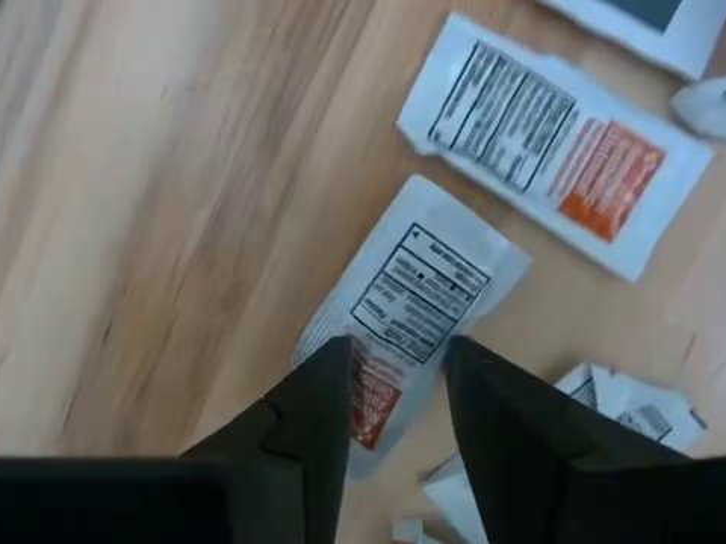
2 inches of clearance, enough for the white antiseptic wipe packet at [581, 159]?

yes

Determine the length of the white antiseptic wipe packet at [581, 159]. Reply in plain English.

around 2.3 inches

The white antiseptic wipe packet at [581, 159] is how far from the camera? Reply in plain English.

I'd estimate 3.6 inches.

